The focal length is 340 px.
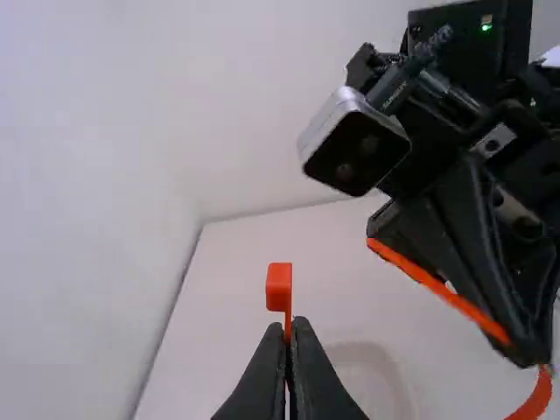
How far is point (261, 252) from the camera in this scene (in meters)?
0.83

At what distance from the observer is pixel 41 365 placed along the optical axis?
39.4 cm

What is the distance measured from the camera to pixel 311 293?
67.1 cm

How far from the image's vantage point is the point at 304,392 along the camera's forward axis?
2.30 inches

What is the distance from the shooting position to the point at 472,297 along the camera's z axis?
125 millimetres

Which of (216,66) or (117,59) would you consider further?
(216,66)

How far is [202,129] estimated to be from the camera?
0.88 m

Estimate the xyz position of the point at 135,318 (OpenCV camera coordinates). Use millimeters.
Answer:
(-265, 182, 591)

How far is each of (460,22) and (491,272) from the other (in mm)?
156

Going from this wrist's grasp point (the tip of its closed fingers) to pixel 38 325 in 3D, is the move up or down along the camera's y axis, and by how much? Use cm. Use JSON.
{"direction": "down", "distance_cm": 9.9}

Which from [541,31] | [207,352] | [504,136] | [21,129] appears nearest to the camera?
[504,136]

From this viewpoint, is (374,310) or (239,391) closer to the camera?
(239,391)

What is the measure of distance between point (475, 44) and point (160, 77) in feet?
2.53

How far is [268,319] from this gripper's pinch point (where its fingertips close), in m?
0.56

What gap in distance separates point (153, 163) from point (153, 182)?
5.1 cm

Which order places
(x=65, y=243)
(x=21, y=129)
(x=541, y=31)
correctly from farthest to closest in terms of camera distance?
(x=541, y=31) → (x=65, y=243) → (x=21, y=129)

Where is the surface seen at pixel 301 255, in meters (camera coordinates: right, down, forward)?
(0.032, 0.096, 0.790)

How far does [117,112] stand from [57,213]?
0.948ft

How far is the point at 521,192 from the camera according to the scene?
16.4cm

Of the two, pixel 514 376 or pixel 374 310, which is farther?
pixel 374 310

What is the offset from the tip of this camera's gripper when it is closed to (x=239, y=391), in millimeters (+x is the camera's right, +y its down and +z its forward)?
(-9, -4, -36)

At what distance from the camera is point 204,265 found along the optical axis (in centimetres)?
82.6

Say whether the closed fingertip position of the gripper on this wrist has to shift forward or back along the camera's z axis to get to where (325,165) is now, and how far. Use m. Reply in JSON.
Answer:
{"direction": "forward", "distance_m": 0.067}

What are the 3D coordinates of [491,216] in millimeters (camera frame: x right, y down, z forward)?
(83, 1, 137)

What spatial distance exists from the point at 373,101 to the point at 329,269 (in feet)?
1.97

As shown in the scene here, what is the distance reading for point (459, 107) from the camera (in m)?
0.19

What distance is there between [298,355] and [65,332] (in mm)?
485
